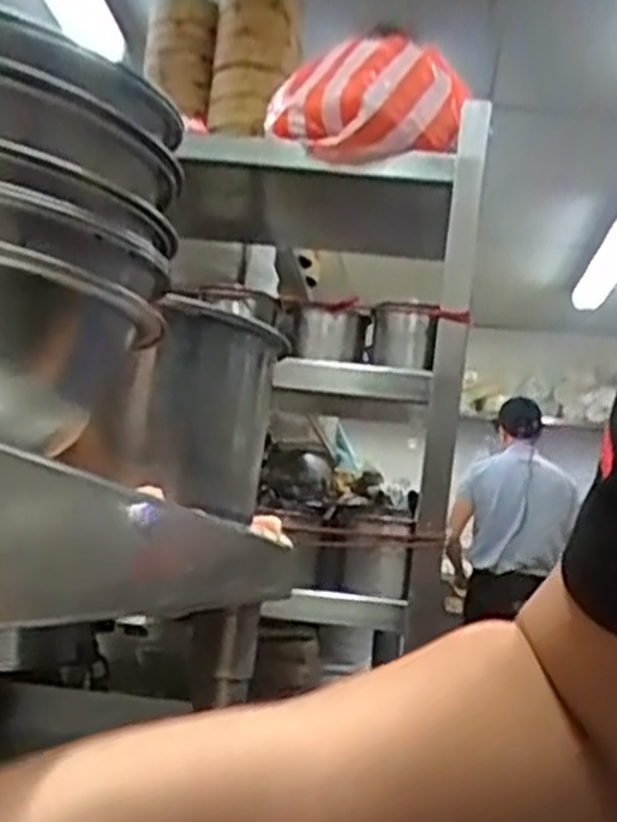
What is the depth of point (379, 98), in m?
1.308
